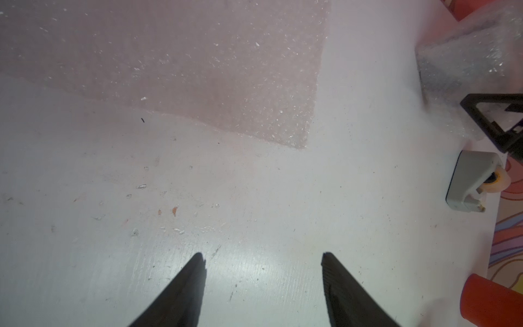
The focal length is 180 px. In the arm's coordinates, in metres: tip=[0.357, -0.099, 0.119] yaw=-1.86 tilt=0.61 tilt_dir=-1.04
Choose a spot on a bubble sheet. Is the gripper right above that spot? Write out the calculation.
Bubble sheet: at (220, 63)
Where the gripper would land: (219, 210)
Offset right in the picture ≈ 0.002 m
Offset up in the picture ≈ 0.137 m
Picture right, in the arm's axes = (cos(yaw), sin(yaw)) = (cos(-1.86), sin(-1.86)) = (-0.285, -0.958)
Picture up, in the arm's axes = (-sin(yaw), cos(yaw)) = (0.958, -0.285)
Move = offset right · picture right + offset up · picture up = 0.002 · (-0.285, -0.958) + 0.137 · (0.958, -0.285) = (0.131, -0.041) m
Target = tip + move = (0.357, -0.099) + (0.131, -0.041) = (0.488, -0.140) m
Length of the move = √(0.131² + (-0.041)²) = 0.137 m
Lined up (within 0.02 m)? 0.137 ≥ 0.02, so no
